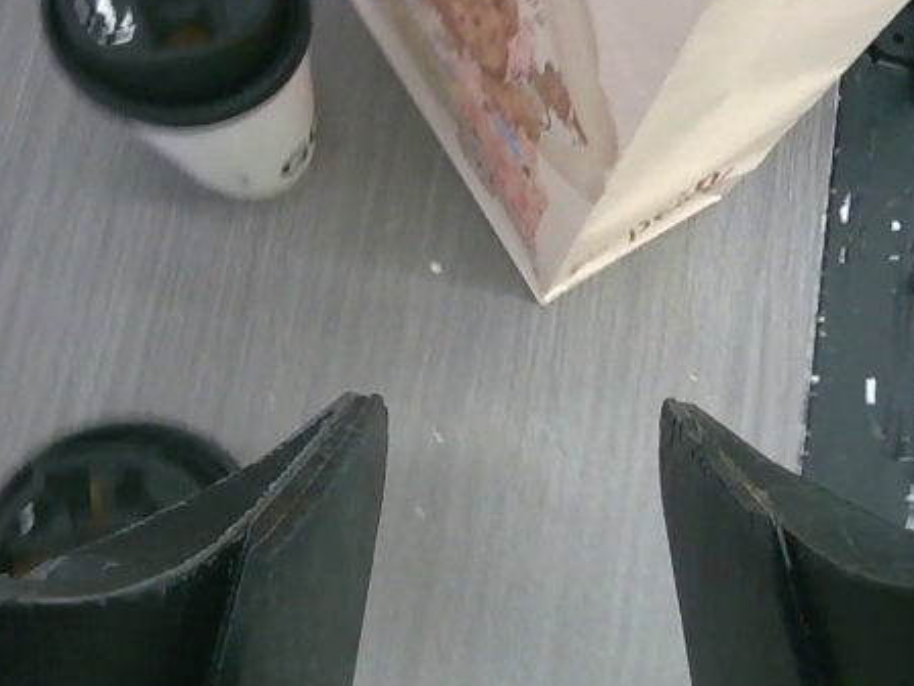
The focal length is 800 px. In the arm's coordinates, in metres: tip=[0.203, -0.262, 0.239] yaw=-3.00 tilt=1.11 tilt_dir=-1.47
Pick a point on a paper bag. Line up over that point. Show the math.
Paper bag: at (611, 9)
Spot straight below the gripper: (487, 473)
Gap right in the picture ≈ 0.022 m
Gap up in the picture ≈ 0.098 m
Picture right, in the arm's axes = (cos(yaw), sin(yaw)) = (cos(-3.00), sin(-3.00)) = (-0.990, -0.141)
Picture up, in the arm's axes = (-sin(yaw), cos(yaw)) = (0.141, -0.990)
Move = gap right × picture right + gap up × picture up = 0.022 × (-0.990, -0.141) + 0.098 × (0.141, -0.990) = (-0.008, -0.100) m
Target = tip + move = (0.203, -0.262) + (-0.008, -0.100) = (0.195, -0.362) m
Distance to move = √((-0.008)² + (-0.100)²) = 0.100 m
Lined up already (within 0.02 m)? 0.100 ≥ 0.02, so no
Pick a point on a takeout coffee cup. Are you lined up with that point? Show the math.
Takeout coffee cup: at (176, 5)
Spot straight below the gripper: (487, 473)
Gap right in the picture ≈ -0.109 m
Gap up in the picture ≈ 0.148 m
Picture right, in the arm's axes = (cos(yaw), sin(yaw)) = (cos(-3.00), sin(-3.00)) = (-0.990, -0.141)
Picture up, in the arm's axes = (-sin(yaw), cos(yaw)) = (0.141, -0.990)
Move = gap right × picture right + gap up × picture up = -0.109 × (-0.990, -0.141) + 0.148 × (0.141, -0.990) = (0.129, -0.131) m
Target = tip + move = (0.203, -0.262) + (0.129, -0.131) = (0.332, -0.393) m
Distance to move = √(0.129² + (-0.131)²) = 0.184 m
Lined up (within 0.02 m)? 0.184 ≥ 0.02, so no
